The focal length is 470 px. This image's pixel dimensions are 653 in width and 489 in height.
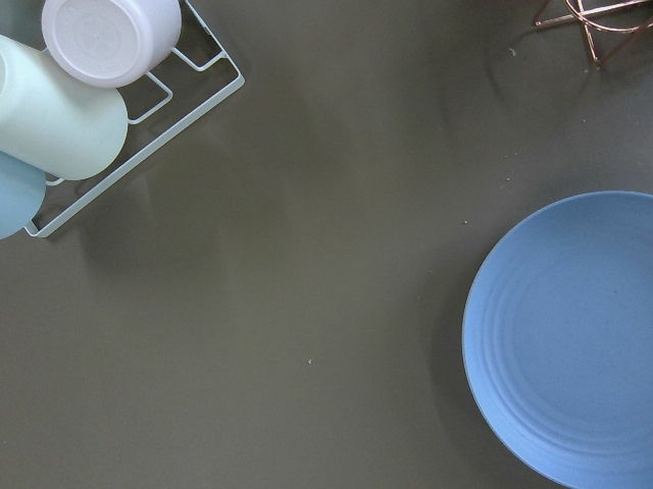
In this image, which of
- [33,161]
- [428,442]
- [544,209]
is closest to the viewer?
[33,161]

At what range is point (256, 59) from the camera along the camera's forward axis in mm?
407

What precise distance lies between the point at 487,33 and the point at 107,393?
0.441 metres

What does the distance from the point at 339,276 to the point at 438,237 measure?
8.7 centimetres

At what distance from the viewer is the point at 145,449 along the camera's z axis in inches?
15.75

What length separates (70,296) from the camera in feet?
1.349

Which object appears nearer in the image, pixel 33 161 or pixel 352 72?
pixel 33 161

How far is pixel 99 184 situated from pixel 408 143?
26.3 cm

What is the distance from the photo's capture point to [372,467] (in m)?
0.385

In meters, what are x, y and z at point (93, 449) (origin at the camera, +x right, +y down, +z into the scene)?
(-0.199, 0.173, 0.404)

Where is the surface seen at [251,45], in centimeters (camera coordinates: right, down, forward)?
(-6.5, -17.4, 40.7)

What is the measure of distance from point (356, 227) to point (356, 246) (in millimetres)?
15

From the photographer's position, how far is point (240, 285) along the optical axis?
0.400m

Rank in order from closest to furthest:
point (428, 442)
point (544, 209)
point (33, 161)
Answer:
point (33, 161) < point (544, 209) < point (428, 442)

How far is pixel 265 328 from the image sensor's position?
0.397 meters

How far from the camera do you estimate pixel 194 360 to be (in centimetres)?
40.0

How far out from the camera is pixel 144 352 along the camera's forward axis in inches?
15.90

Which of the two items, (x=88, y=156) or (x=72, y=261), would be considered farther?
(x=72, y=261)

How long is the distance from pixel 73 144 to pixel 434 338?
29.5cm

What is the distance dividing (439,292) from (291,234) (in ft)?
0.430

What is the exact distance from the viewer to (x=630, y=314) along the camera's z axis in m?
0.372

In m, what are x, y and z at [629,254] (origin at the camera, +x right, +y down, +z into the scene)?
(0.237, 0.005, 0.371)

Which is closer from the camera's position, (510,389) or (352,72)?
(510,389)
